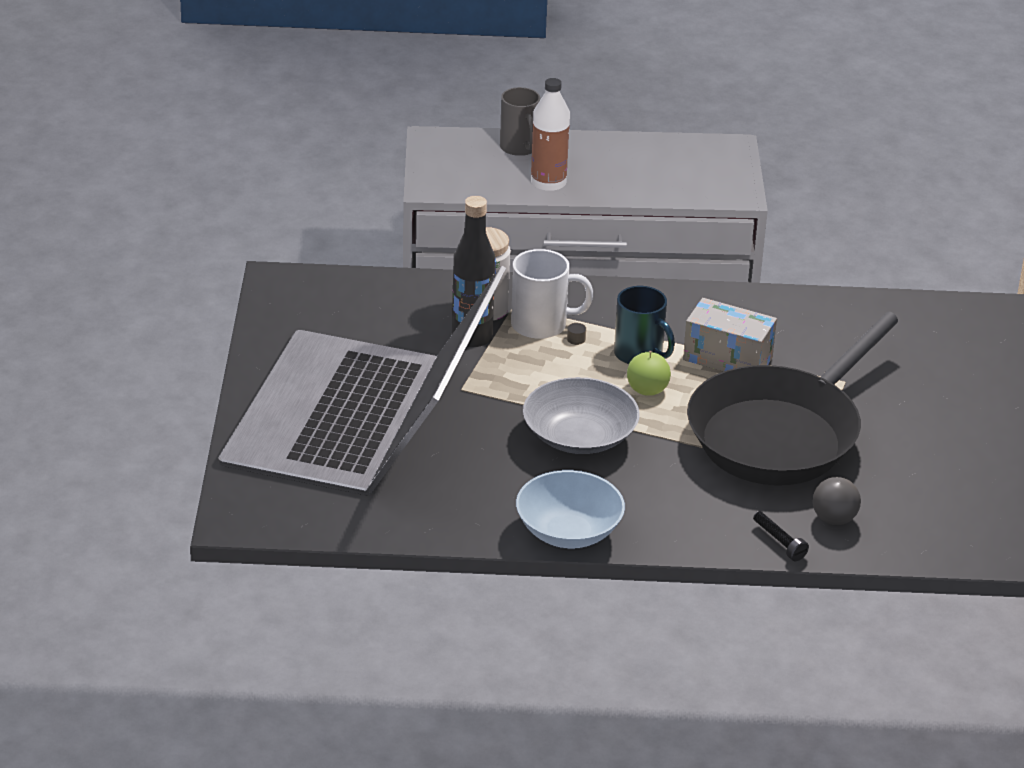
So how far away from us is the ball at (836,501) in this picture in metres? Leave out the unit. 3.49
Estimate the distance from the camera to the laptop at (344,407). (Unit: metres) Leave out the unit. 3.69
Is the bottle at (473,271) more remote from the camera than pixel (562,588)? no
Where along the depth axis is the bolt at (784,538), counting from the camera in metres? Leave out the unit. 3.47
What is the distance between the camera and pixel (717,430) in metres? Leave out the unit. 3.68
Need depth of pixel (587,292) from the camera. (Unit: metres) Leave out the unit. 3.84
